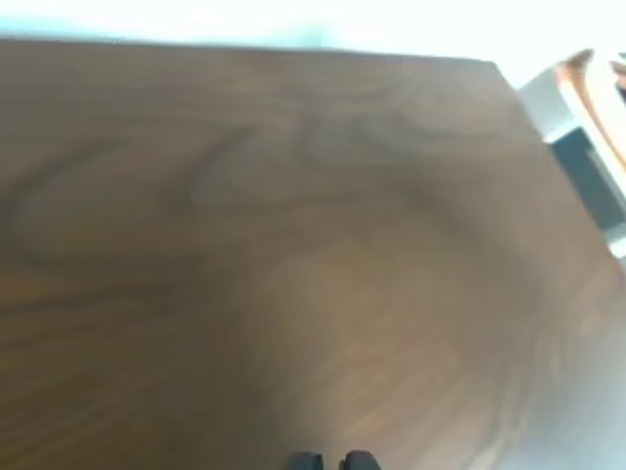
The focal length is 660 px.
**Question:** Does the point at <80, 444> sit beyond the 17 centimeters mark from the camera?
**Answer:** yes

**Question:** whether the point at <600, 235> is farther from the viewer than the point at <226, 401>
**Answer:** yes

**Question:** Determine the additional camera distance of the point at <370, 180> over the point at <309, 393>.
**Answer:** approximately 16.7 centimeters

**Question:** Any idea how far the point at <277, 277> is from the point at <80, 444>?
**Answer:** approximately 16.5 centimeters

**Question:** the depth at the point at <277, 277>?
**Answer:** approximately 40.5 centimeters

**Question:** How far from the camera would you say the point at <301, 141> is?
**Answer:** approximately 49.7 centimeters

